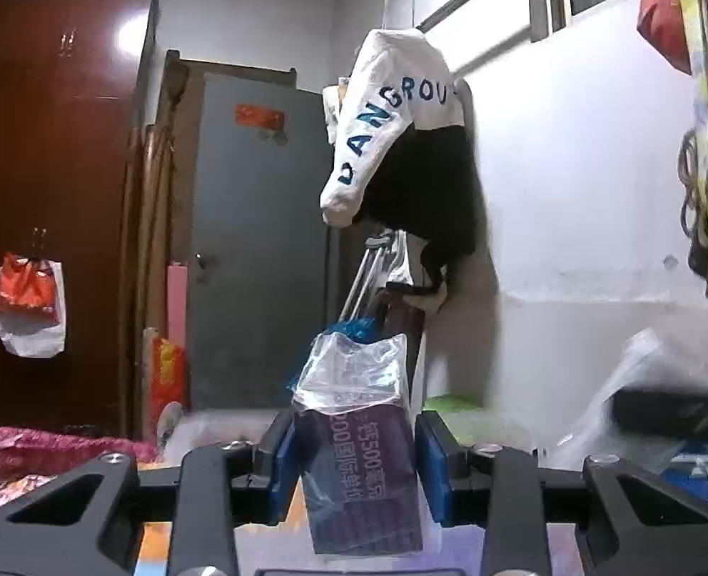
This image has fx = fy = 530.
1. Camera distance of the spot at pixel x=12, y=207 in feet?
7 feet
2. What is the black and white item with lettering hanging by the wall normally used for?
Wearing as clothing
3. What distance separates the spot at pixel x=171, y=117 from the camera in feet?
9 feet
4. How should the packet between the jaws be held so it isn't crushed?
With a light, steady grip
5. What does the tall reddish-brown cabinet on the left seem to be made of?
Wood
